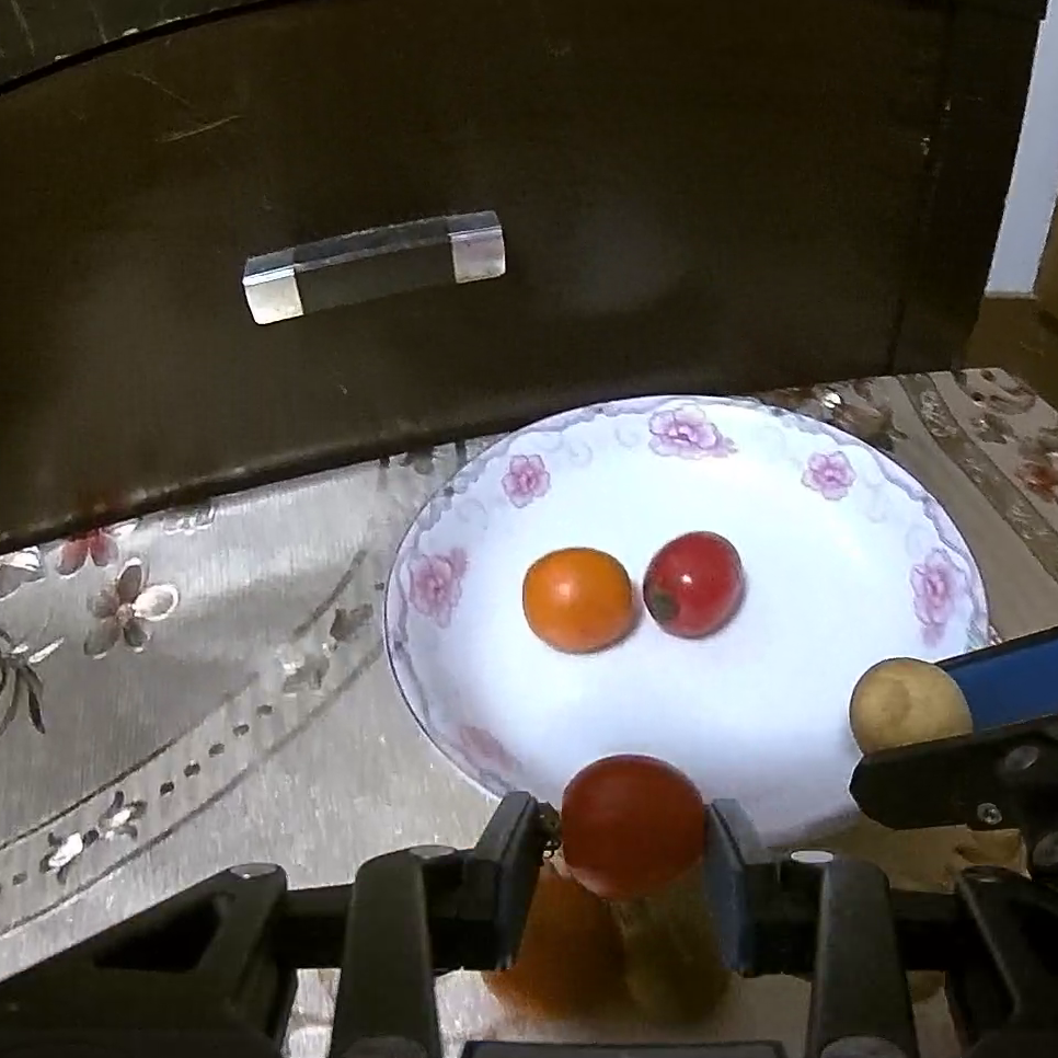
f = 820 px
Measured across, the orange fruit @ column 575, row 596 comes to 3.3 cm.
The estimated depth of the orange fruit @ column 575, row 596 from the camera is 23.8 cm.
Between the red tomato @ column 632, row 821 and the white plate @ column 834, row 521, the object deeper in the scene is the white plate.
